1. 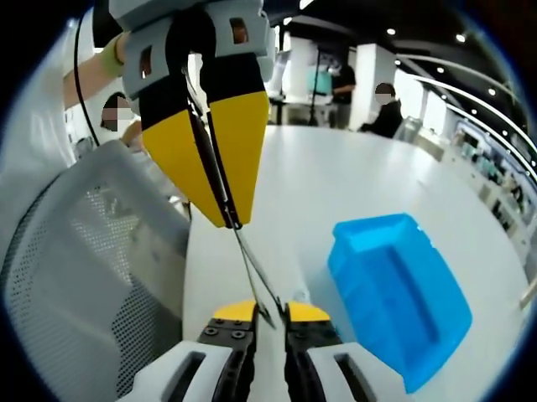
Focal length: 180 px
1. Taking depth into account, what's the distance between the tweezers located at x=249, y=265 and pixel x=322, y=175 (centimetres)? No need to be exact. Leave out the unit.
25
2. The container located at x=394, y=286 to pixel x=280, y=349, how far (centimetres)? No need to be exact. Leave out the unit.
15
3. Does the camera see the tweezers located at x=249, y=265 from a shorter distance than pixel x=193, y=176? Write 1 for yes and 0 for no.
0
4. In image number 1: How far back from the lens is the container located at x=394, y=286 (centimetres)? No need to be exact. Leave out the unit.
16
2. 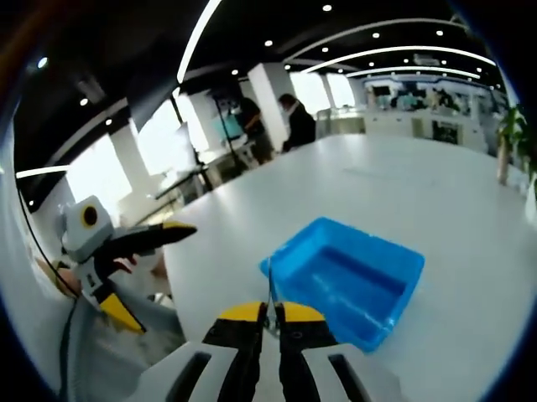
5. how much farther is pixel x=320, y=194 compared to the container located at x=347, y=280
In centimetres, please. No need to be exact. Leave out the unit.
24
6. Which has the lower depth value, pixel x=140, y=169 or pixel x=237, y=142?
pixel x=237, y=142
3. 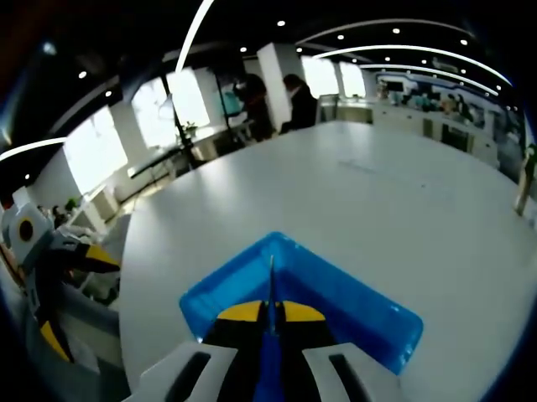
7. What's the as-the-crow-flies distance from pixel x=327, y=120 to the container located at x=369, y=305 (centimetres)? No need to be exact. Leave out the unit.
186
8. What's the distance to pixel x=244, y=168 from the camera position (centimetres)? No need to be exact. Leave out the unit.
53
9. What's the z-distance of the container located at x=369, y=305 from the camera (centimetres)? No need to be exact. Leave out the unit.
11
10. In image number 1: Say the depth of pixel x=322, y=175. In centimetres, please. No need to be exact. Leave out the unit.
36
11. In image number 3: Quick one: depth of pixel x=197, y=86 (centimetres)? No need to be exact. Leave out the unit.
306
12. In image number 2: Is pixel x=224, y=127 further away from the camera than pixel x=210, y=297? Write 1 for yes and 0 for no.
1
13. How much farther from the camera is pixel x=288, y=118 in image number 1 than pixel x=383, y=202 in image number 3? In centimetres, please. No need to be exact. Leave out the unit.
229
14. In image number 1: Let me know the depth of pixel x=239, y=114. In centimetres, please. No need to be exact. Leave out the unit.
5
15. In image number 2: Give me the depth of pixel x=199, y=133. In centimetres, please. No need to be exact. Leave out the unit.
373
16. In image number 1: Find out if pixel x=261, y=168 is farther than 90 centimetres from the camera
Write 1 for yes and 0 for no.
0
